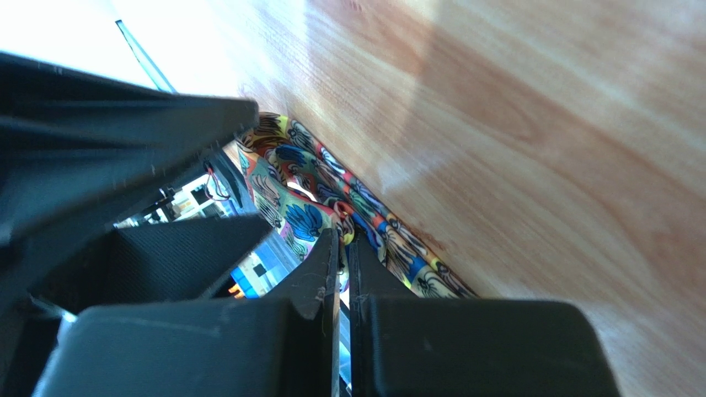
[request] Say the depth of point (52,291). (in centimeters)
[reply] 13.2
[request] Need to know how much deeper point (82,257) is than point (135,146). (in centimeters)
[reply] 4.5
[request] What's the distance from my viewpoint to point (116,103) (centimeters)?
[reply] 11.6
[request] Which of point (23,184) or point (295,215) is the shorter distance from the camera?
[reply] point (23,184)
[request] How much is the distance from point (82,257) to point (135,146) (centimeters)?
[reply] 7.9
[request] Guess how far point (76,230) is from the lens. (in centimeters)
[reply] 9.5
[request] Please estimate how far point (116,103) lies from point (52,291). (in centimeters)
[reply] 7.7
